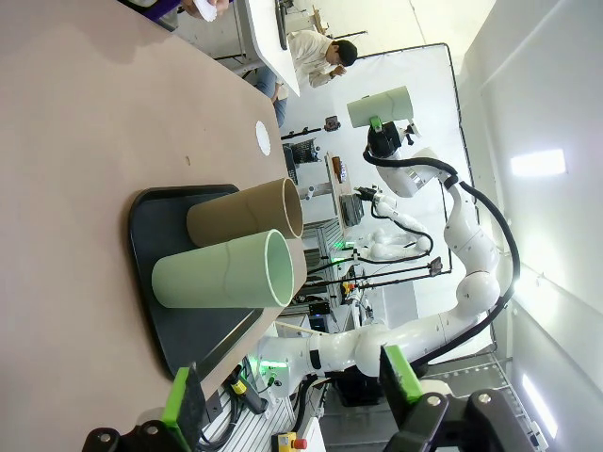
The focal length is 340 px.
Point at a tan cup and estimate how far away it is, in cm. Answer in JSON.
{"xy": [246, 221], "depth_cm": 44.4}
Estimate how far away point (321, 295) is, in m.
2.525
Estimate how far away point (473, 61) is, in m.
3.408
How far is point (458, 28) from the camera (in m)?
3.181
